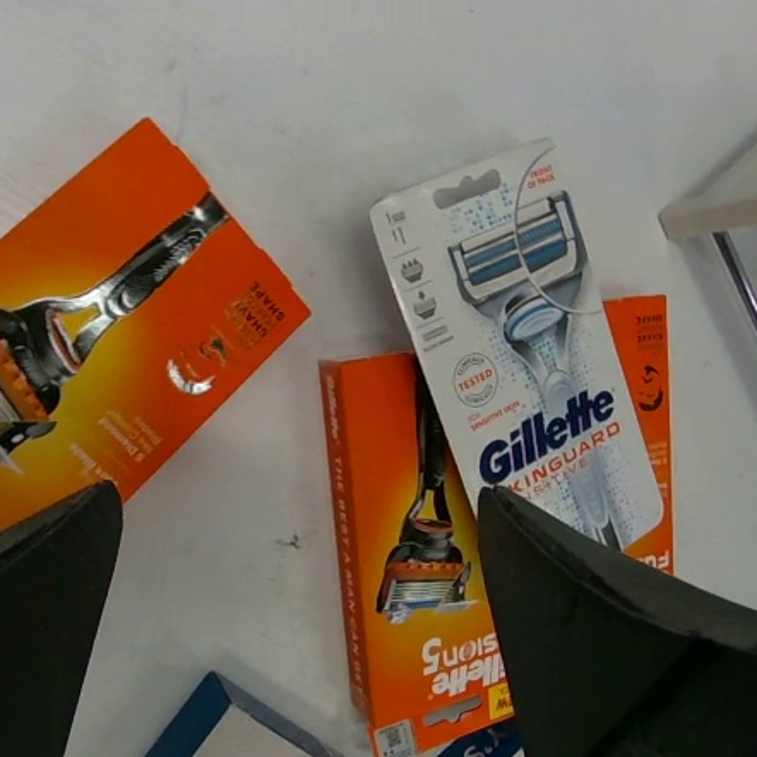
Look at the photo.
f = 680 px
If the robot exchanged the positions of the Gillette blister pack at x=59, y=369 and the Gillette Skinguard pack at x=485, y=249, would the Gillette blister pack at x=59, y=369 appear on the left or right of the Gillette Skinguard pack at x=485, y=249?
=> Right
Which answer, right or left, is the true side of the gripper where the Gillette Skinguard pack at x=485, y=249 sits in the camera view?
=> Right
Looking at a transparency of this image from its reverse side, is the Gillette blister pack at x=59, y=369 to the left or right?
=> Right
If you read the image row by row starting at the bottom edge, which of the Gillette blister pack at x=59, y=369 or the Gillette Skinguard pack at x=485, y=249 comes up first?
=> The Gillette blister pack
